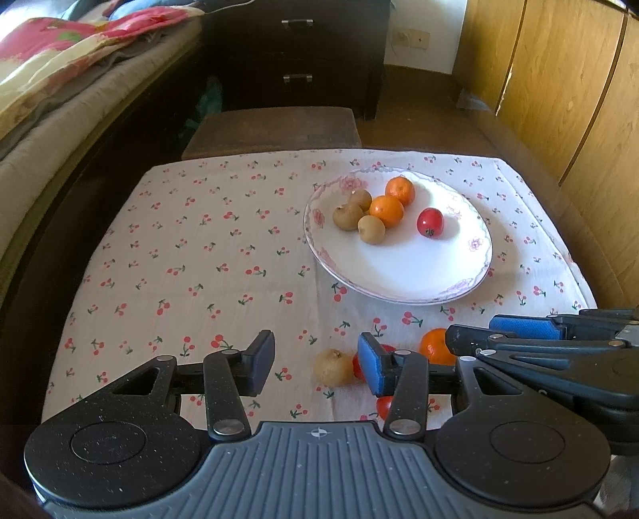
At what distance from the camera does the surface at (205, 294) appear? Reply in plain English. 25.7 centimetres.
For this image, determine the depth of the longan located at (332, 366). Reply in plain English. Close to 19.9 centimetres.
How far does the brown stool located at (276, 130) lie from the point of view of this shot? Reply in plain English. I'd estimate 44.2 centimetres.
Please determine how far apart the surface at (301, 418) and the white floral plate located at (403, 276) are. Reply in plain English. It comes to 15.4 centimetres.
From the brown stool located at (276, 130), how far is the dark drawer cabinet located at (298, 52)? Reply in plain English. 54.7 centimetres or so.
